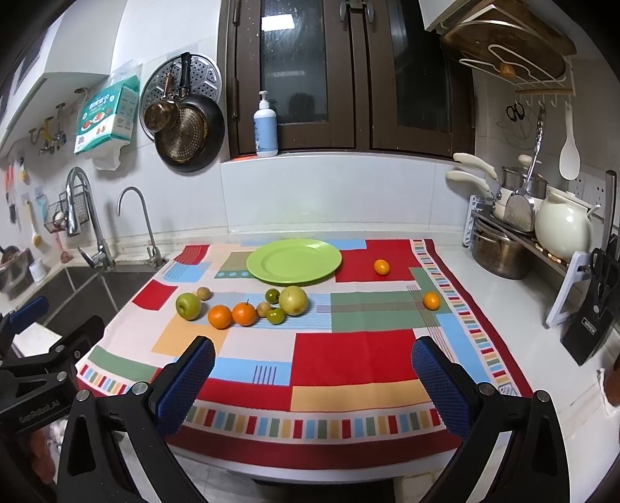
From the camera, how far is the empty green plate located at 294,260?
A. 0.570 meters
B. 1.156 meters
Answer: A.
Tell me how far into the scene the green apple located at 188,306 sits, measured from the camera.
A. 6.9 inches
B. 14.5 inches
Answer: B.
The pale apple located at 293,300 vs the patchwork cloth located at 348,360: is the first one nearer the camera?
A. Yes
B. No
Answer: B.
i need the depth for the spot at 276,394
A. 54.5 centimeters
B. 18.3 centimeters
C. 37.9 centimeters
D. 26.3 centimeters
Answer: D.
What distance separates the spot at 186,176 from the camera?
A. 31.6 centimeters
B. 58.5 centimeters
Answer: B.
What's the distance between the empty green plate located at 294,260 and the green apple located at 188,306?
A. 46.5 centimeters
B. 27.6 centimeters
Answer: B.
